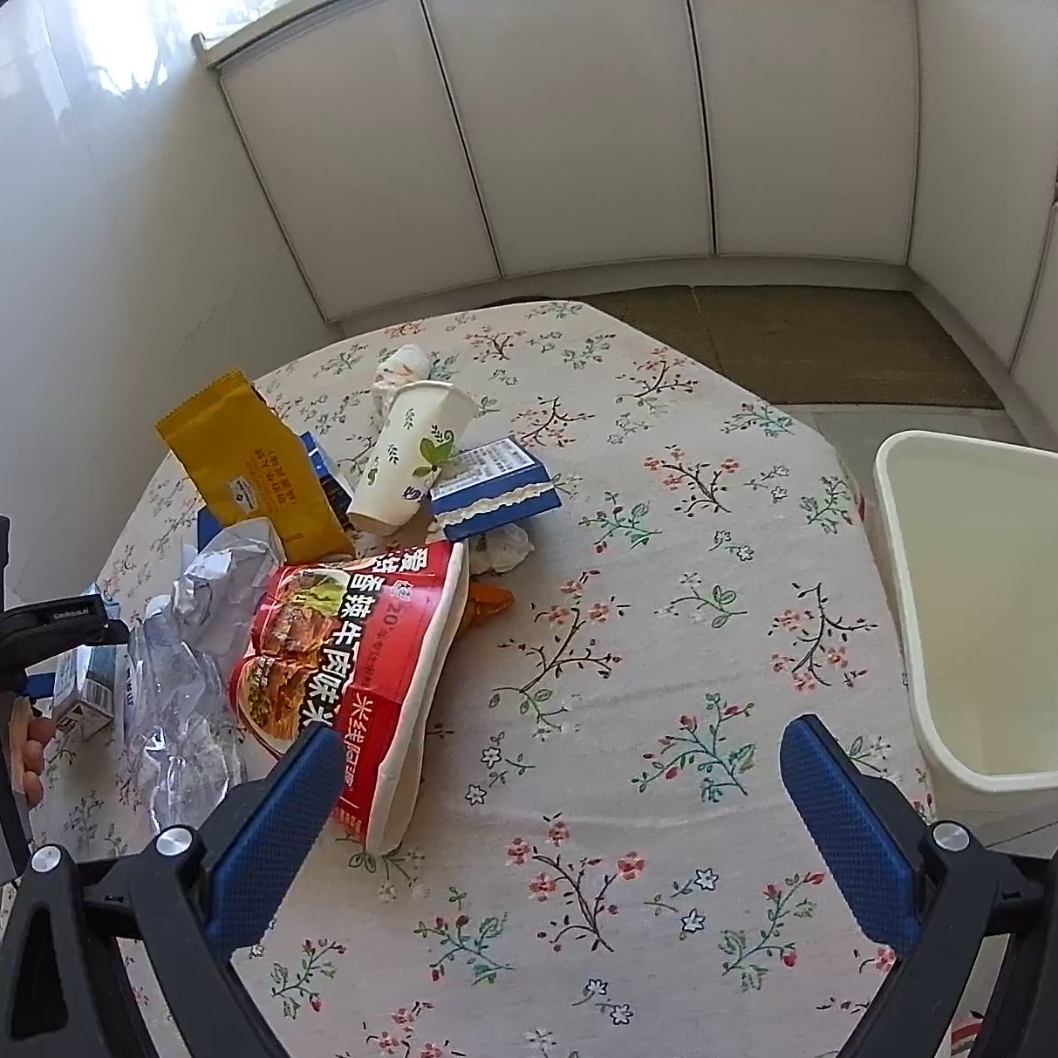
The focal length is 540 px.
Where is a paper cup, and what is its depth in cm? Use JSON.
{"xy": [426, 419], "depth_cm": 26.7}
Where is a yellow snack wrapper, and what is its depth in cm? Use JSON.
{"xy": [242, 458], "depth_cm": 26.0}
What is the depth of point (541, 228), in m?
0.820
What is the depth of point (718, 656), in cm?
23.1
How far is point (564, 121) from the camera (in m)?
0.640
